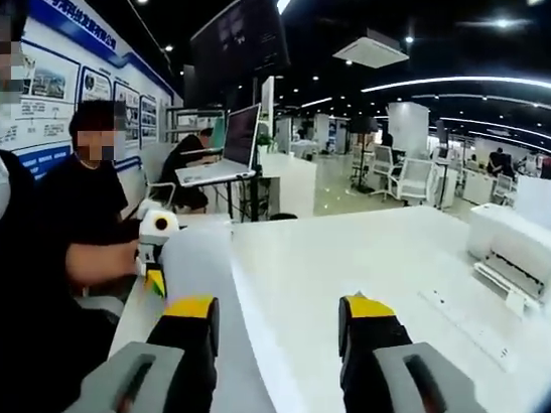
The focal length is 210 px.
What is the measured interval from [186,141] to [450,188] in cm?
441.2

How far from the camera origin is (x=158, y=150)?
2.390 meters

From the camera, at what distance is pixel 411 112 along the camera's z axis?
15.313 ft

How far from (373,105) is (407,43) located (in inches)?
129.97

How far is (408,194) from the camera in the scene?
2312mm

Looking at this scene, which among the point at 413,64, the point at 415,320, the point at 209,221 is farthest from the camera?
the point at 413,64

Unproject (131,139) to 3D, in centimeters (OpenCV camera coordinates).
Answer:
(-215.2, -98.8, 251.7)

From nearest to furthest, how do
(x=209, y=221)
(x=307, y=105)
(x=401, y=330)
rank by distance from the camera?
(x=401, y=330), (x=209, y=221), (x=307, y=105)

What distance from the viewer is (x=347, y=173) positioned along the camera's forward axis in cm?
509.2

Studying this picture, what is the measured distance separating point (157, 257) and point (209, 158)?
1.394m

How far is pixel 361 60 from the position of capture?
2764 mm

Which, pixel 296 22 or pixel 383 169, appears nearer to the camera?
pixel 296 22

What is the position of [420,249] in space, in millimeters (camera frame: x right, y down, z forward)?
(422, 127, 505)

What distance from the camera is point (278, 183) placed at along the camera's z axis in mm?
2134

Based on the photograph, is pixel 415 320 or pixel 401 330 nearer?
pixel 401 330

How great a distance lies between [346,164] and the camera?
16.900 ft

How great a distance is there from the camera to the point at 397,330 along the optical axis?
67 millimetres

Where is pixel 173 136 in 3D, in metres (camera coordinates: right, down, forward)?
(-2.488, -1.699, 4.555)

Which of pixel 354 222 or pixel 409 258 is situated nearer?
pixel 409 258

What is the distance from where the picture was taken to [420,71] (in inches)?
113.85

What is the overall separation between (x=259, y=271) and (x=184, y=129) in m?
4.926

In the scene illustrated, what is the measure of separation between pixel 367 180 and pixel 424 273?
412.5cm

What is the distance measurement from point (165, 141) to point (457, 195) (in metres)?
7.486
